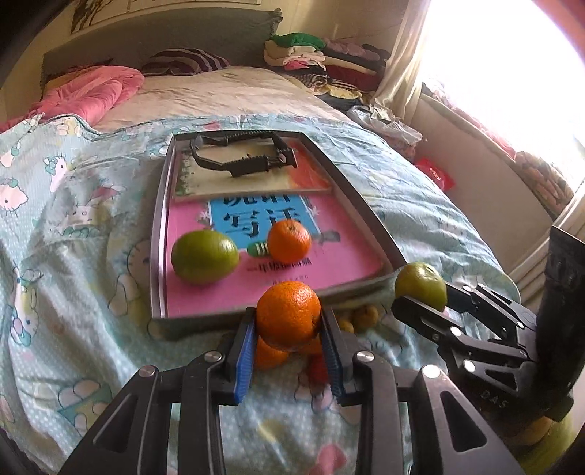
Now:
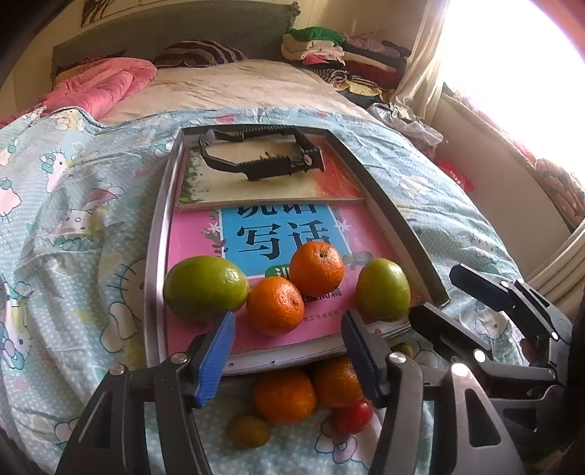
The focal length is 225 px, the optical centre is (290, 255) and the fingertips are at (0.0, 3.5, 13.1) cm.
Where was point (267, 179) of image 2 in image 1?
[248, 175]
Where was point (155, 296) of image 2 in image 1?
[158, 266]
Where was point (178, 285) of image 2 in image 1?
[179, 256]
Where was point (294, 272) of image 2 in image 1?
[270, 246]
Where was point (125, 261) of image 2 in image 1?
[130, 242]
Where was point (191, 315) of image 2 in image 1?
[189, 278]
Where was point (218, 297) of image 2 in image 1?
[212, 263]
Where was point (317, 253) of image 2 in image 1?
[287, 227]
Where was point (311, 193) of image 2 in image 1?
[285, 185]
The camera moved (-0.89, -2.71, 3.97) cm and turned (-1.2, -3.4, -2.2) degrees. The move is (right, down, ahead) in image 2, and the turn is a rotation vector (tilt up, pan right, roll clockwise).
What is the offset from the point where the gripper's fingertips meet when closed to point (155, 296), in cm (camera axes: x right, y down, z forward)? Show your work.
Same point in image 1: (158, 266)
Lens distortion: too large to triangulate
Depth by eye ~ 13.2 cm
Right of the camera ~ -9.3 cm
Down from the camera ~ 2.8 cm
Offset = (right, down, depth) - fingertips = (-9.3, 2.8, 13.2) - (0.0, 3.5, 13.1) = (-9.3, -0.7, 0.1) cm
Between the fingers? no
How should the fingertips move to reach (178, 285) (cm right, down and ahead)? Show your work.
Same point in image 1: (179, 256)
Lens distortion: too large to triangulate
Depth by eye ~ 12.0 cm
Right of the camera ~ -6.6 cm
Down from the camera ~ 1.8 cm
Offset = (right, down, depth) - fingertips = (-6.6, 1.8, 12.0) - (0.0, 3.5, 13.1) = (-6.6, -1.7, -1.1) cm
Between the fingers? no
